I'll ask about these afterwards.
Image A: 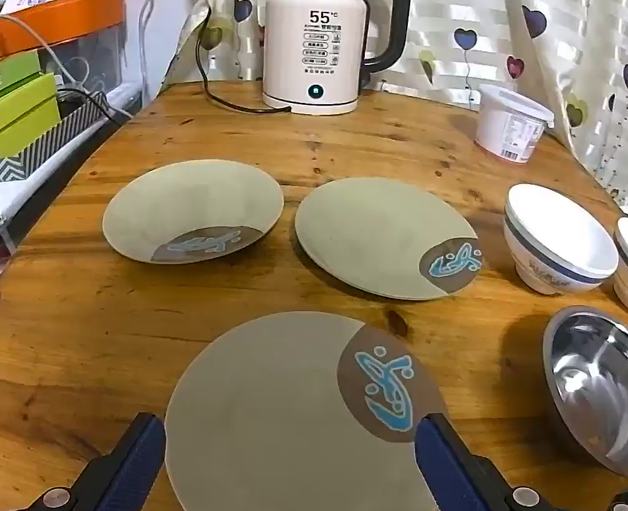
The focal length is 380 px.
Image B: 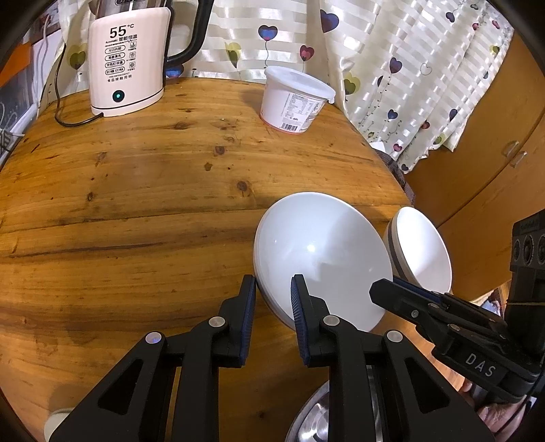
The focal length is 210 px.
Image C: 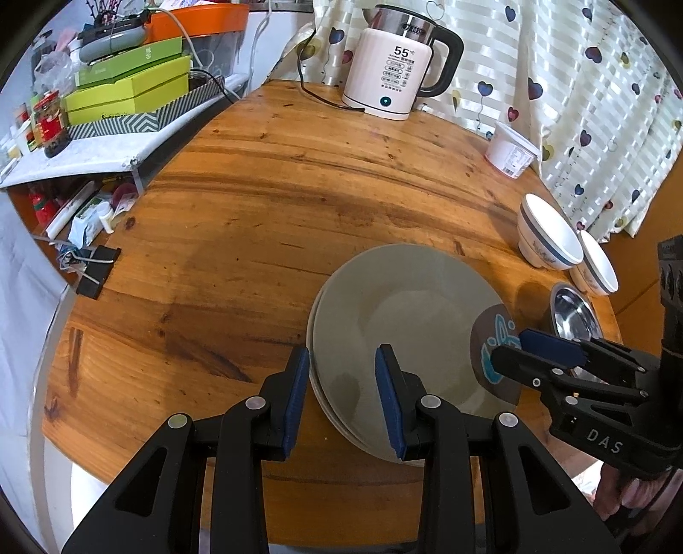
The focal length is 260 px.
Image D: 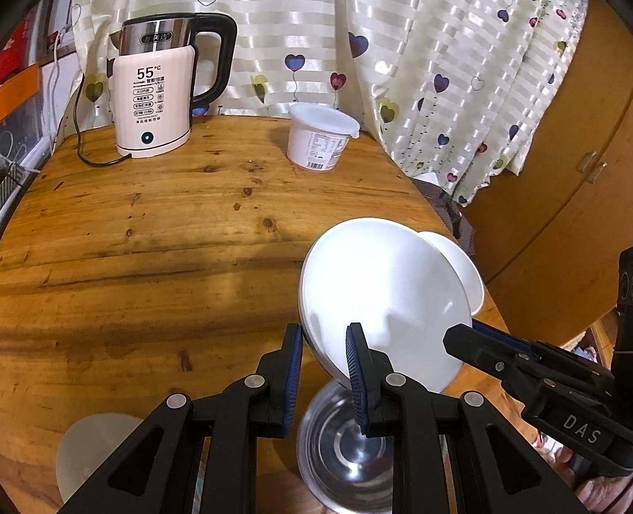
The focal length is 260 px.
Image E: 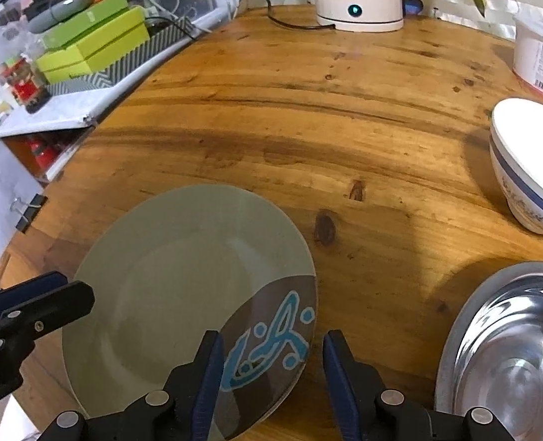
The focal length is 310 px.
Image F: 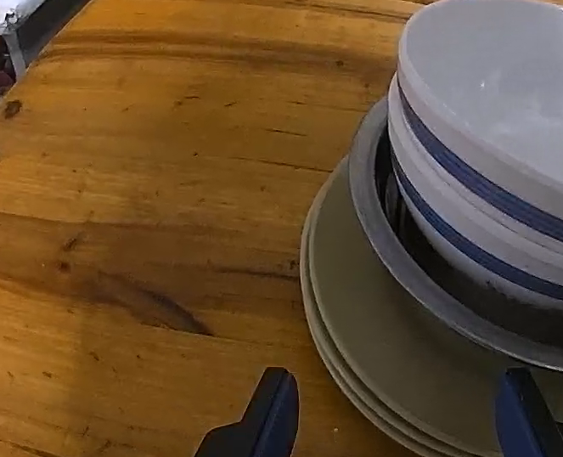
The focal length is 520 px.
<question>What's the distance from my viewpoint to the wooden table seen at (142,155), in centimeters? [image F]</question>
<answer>24.3 cm</answer>
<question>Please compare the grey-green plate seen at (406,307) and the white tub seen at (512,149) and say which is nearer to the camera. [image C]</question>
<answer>the grey-green plate</answer>
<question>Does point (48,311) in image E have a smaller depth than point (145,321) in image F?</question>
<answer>yep</answer>
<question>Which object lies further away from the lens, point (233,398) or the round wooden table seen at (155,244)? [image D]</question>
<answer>the round wooden table seen at (155,244)</answer>
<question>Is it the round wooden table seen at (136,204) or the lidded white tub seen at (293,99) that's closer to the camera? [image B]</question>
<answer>the round wooden table</answer>
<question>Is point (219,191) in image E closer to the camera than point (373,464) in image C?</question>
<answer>nope</answer>
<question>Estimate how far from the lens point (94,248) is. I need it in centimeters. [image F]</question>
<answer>21.0 cm</answer>
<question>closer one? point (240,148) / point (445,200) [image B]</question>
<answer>point (240,148)</answer>
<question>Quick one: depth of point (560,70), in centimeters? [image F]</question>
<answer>15.4 cm</answer>
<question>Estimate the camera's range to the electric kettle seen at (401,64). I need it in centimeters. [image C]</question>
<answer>33.0 cm</answer>
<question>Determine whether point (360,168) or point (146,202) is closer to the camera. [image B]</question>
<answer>point (146,202)</answer>
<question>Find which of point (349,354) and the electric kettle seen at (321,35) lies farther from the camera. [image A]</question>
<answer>the electric kettle seen at (321,35)</answer>
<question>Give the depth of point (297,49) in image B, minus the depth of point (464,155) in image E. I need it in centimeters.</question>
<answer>18.2 cm</answer>
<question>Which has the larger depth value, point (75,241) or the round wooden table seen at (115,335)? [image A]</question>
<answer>point (75,241)</answer>
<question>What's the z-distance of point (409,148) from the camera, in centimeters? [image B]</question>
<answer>72.5 cm</answer>
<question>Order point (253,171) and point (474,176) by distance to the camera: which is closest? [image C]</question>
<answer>point (253,171)</answer>
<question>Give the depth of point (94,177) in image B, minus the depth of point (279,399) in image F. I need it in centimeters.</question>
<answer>6.2 cm</answer>
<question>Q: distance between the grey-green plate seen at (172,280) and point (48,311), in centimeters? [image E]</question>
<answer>7.2 cm</answer>
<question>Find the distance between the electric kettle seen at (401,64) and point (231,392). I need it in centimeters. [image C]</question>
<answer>52.4 cm</answer>
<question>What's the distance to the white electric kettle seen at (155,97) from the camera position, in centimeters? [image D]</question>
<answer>27.0 cm</answer>
